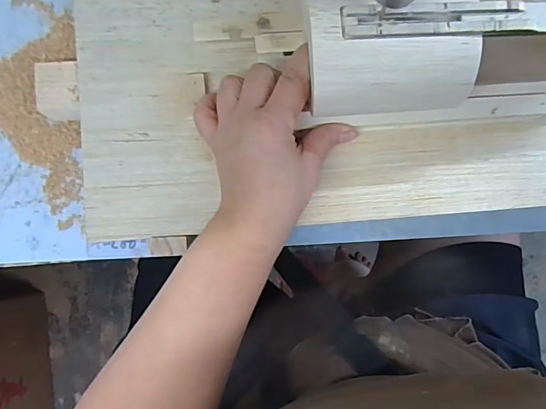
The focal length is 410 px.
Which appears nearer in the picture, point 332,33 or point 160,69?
point 332,33

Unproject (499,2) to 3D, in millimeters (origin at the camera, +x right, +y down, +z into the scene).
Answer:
(130, -116, 226)

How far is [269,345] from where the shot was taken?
0.379 metres

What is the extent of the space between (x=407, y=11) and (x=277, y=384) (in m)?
0.279

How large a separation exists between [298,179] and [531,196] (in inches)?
7.32

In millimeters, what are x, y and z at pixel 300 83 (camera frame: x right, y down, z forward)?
(19, -74, 261)

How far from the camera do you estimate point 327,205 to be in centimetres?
30.6

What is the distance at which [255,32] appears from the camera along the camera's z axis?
321 mm

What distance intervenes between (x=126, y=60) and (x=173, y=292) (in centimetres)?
17.9

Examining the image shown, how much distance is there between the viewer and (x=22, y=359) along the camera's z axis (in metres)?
0.935

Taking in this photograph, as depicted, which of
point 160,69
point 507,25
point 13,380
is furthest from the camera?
point 13,380

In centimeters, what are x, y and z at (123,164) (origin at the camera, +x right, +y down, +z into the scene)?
(-10.4, -2.8, 32.0)

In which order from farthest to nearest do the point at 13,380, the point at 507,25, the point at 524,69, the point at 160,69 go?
the point at 13,380
the point at 160,69
the point at 524,69
the point at 507,25

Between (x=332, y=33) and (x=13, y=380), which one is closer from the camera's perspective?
(x=332, y=33)

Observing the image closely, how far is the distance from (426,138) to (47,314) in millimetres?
1019

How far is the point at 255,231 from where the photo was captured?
26.0 centimetres

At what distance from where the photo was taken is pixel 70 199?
351 mm

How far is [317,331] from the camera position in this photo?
1.177 feet

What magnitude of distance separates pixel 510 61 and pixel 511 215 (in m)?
0.128

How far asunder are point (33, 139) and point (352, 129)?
0.246 metres

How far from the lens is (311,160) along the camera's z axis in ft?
0.911

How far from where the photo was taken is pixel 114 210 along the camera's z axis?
1.029 feet
